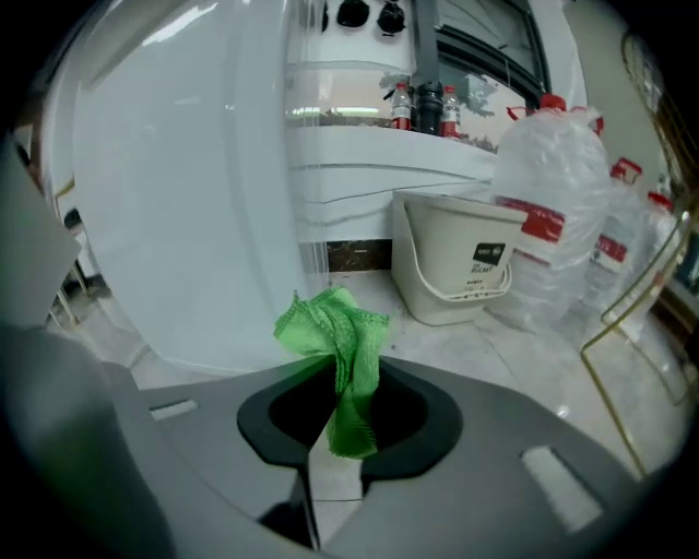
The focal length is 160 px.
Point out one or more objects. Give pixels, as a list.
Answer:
- cloth [333,339]

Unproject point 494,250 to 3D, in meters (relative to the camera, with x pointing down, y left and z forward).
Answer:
(-0.039, -0.213, 0.199)

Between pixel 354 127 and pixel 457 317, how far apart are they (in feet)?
1.536

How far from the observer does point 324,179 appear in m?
0.361

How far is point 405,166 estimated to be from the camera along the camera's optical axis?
1.160ft

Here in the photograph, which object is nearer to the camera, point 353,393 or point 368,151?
point 353,393

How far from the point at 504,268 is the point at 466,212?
140mm

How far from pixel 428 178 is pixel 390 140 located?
137 mm

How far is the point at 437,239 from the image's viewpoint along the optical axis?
0.686ft

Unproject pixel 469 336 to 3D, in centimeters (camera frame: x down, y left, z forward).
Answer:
(11.2, -21.9, 25.8)

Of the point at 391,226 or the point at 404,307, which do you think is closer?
the point at 404,307

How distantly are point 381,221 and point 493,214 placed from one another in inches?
11.06

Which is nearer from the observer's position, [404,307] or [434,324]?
[434,324]

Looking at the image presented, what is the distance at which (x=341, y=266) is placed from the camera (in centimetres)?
47.4

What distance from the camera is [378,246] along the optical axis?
451mm

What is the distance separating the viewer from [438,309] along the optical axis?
25.9cm

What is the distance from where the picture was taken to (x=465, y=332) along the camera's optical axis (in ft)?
0.878

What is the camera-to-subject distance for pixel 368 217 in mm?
413
